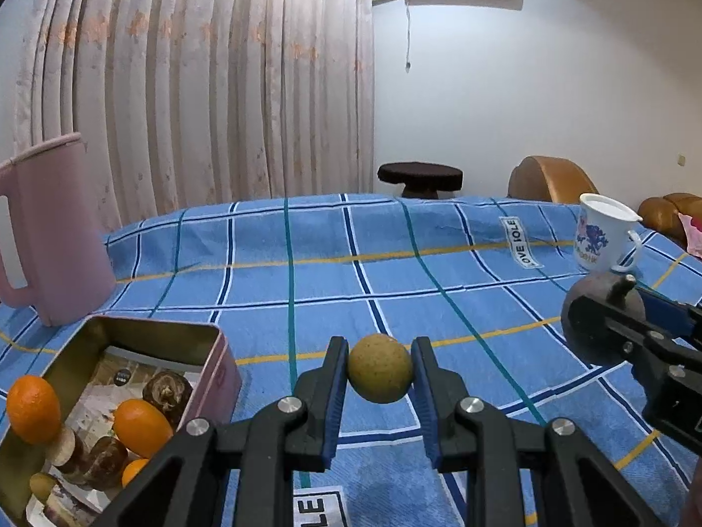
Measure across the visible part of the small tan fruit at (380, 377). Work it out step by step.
Physical size ≈ 2.7 cm
Opposite edges: (380, 333), (380, 404)
Size in the image = 404 - 333 = 71 px
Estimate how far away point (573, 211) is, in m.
0.453
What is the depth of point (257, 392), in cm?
19.3
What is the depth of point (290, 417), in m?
0.073
